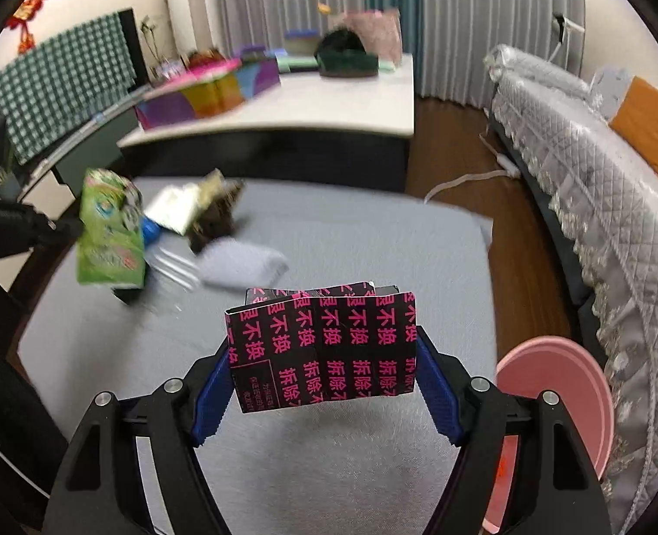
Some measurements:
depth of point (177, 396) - 2.6 in.
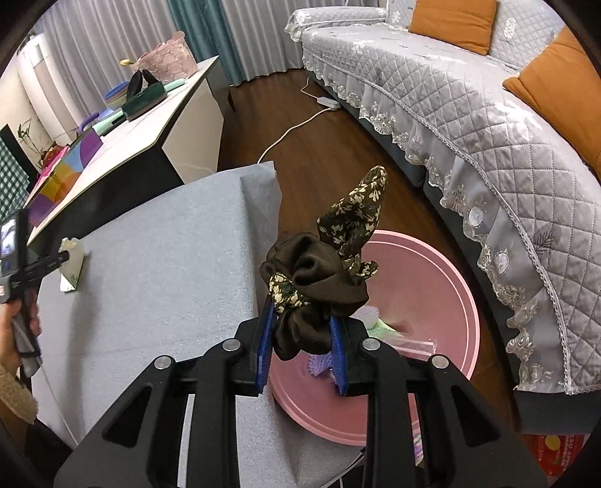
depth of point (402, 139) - 20.4 in.
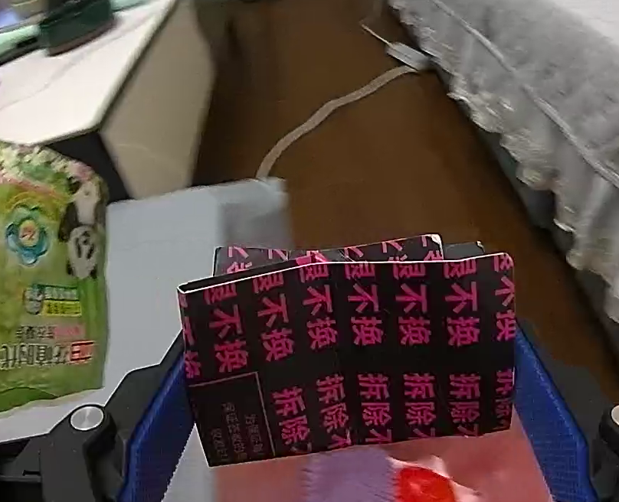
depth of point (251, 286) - 3.9 in.
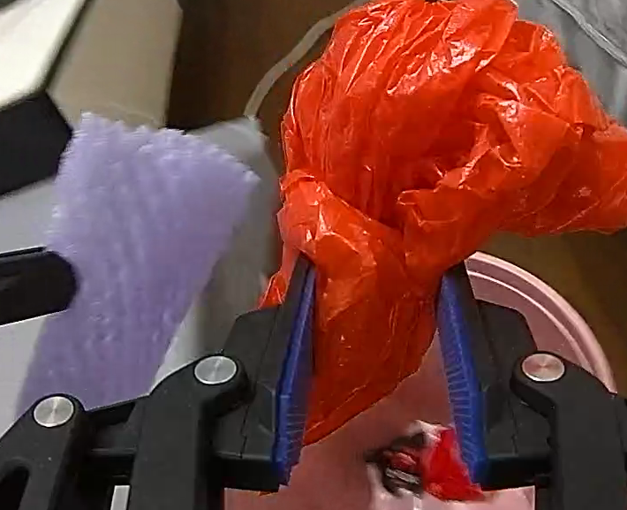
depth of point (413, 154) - 4.1 in.
